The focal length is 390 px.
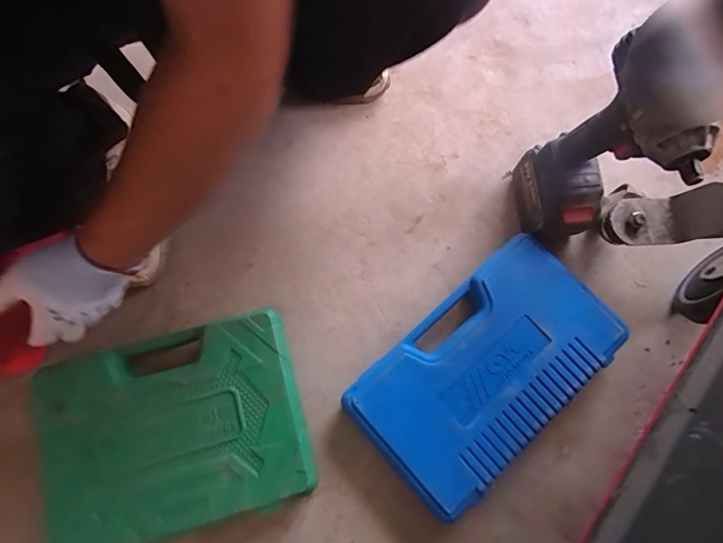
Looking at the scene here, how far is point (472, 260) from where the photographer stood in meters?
0.56

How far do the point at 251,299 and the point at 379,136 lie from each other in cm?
31.0

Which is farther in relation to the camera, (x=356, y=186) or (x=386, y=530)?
(x=356, y=186)

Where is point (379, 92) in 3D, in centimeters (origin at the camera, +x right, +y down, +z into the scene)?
(2.8, -27.2, 61.7)

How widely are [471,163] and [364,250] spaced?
21.5 centimetres

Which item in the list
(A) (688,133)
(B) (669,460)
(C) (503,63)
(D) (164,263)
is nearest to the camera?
(B) (669,460)

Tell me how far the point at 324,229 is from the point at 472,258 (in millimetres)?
215

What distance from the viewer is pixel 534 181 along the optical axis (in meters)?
0.53

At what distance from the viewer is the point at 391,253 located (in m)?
0.57

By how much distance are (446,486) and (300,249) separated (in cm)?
35.2

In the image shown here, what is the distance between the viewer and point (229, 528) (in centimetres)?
46.9

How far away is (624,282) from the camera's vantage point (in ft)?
1.87

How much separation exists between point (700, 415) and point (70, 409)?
60.0 cm

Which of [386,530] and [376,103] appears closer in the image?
[386,530]

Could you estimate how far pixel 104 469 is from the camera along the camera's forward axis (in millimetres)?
436

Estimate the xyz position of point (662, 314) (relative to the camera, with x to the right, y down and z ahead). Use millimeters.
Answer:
(425, 62, 558)

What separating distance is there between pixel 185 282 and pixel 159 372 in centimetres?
13.1

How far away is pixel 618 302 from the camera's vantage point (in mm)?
569

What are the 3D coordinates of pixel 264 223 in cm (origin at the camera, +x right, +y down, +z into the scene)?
(-13.9, -6.8, 56.9)

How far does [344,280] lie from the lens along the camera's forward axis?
0.55 meters

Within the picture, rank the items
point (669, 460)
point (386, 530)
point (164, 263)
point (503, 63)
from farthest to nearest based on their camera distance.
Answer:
point (503, 63), point (164, 263), point (386, 530), point (669, 460)

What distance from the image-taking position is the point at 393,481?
0.49 meters
